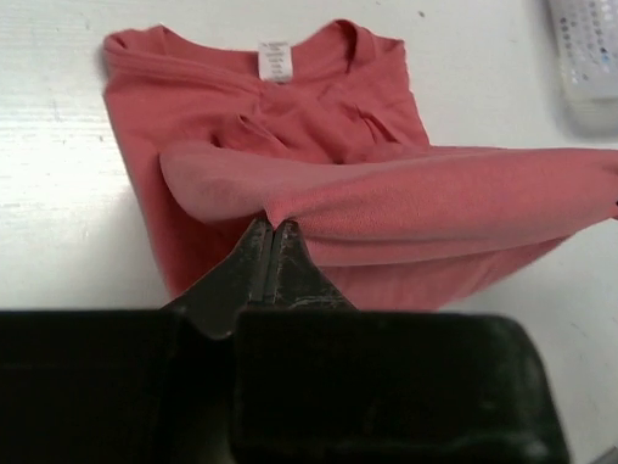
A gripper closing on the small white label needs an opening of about 0.026 meters.
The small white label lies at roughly 0.366 meters from the camera.
